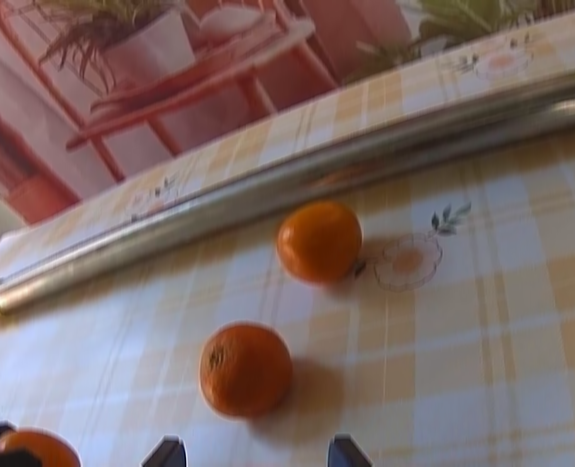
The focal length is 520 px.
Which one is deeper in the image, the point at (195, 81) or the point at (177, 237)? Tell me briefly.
Probably the point at (195, 81).

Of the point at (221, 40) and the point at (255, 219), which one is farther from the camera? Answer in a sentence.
My answer is the point at (221, 40).

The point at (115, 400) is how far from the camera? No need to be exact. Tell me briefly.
Roughly 267 mm.

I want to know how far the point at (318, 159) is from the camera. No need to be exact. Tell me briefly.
Roughly 275 mm.

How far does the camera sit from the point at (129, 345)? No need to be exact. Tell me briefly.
Depth: 294 mm.

